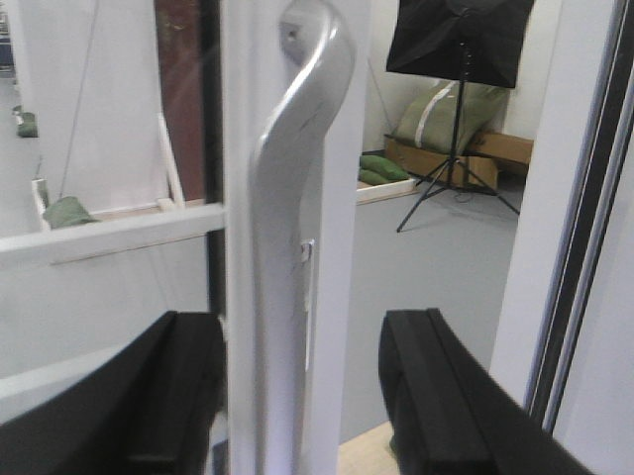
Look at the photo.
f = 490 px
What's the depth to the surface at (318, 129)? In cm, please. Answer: 24.4
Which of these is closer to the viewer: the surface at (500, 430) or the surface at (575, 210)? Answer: surface at (500, 430)
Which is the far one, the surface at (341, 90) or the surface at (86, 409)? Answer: surface at (341, 90)
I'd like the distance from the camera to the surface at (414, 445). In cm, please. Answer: 7.7
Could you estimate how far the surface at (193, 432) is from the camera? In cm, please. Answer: 8.1
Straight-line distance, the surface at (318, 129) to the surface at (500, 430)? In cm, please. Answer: 18.9
